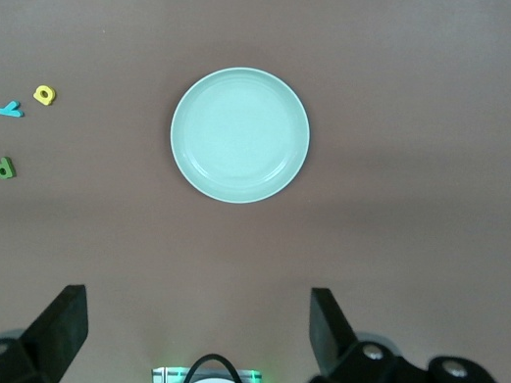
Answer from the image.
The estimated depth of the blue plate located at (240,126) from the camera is 56.0 centimeters.
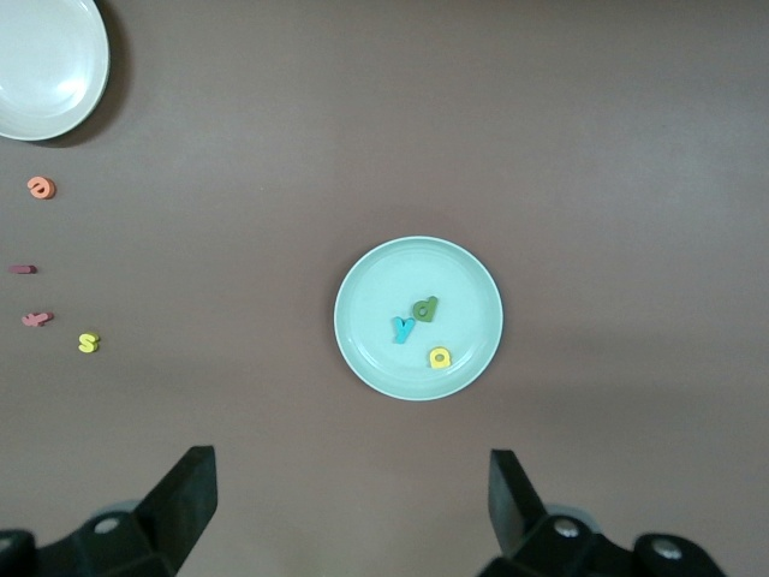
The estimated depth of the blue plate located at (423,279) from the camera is 56.0 centimeters.
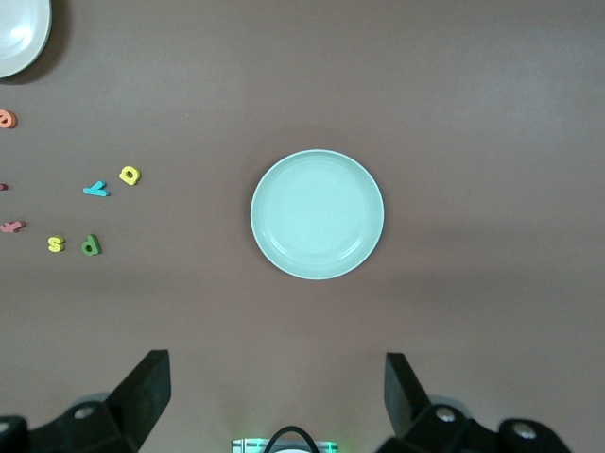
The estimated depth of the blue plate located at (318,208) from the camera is 56.2 centimeters.
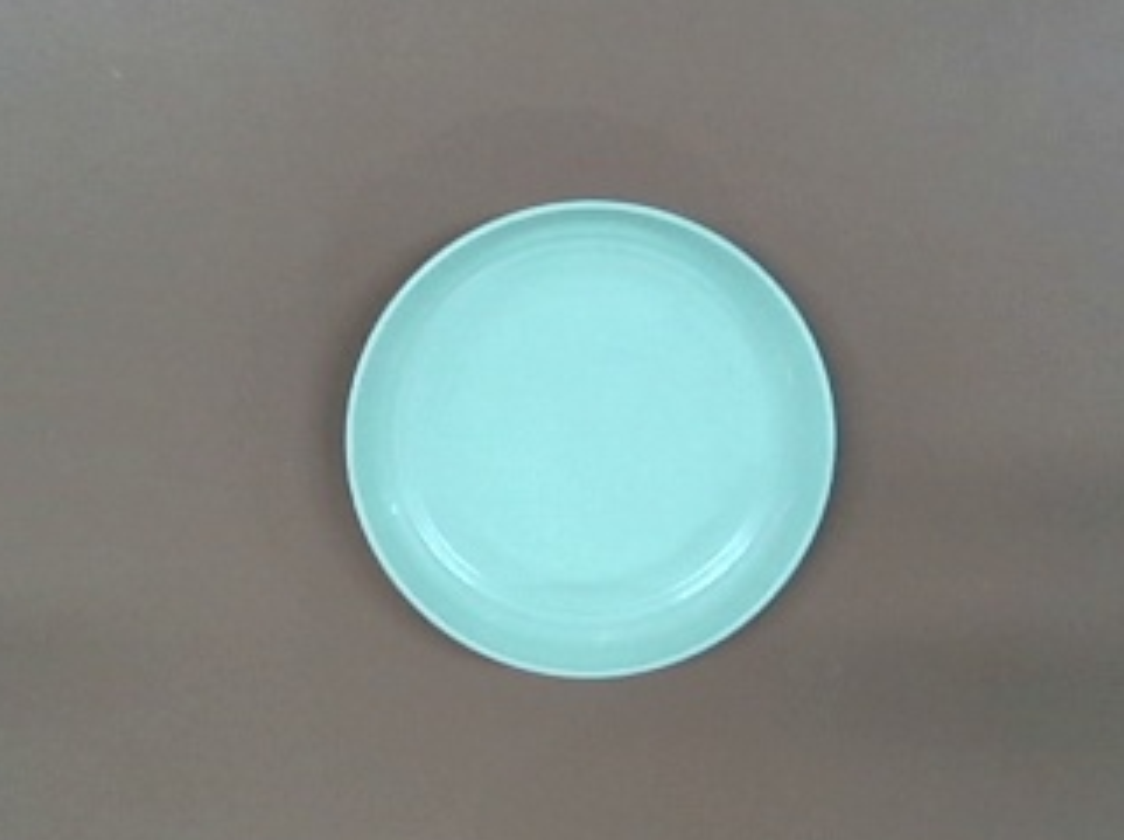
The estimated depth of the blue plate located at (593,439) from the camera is 57.0 centimeters.
